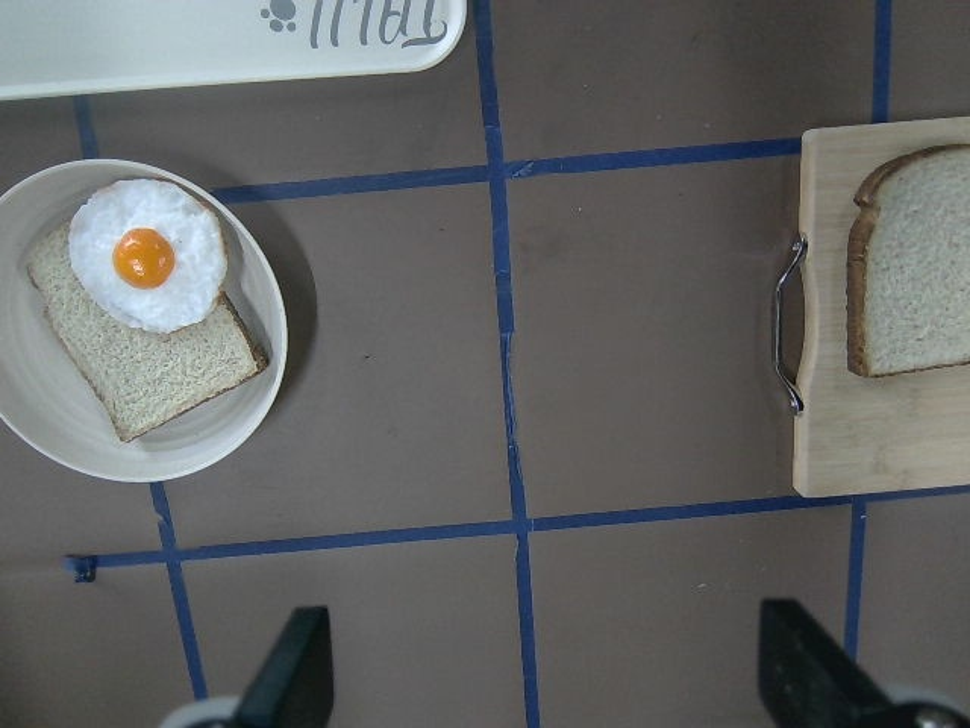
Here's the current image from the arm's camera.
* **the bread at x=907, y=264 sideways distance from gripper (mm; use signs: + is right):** 241
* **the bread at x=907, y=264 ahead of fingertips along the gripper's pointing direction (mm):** 277
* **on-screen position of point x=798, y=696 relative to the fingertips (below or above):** below
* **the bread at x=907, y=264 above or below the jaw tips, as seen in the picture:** above
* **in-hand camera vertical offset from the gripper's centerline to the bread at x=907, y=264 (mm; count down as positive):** -88
